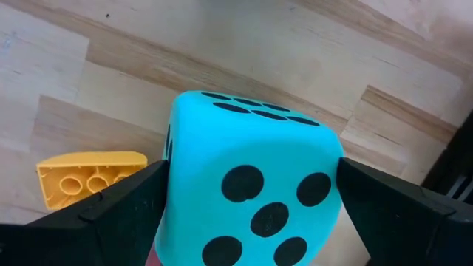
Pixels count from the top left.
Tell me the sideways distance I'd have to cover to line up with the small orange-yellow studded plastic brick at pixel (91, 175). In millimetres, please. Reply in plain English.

The sideways correction needed to align the end effector with the small orange-yellow studded plastic brick at pixel (91, 175) is 95 mm left.

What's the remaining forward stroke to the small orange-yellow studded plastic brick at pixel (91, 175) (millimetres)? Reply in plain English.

In the gripper's forward direction, the gap from the tips to the small orange-yellow studded plastic brick at pixel (91, 175) measures 26 mm.

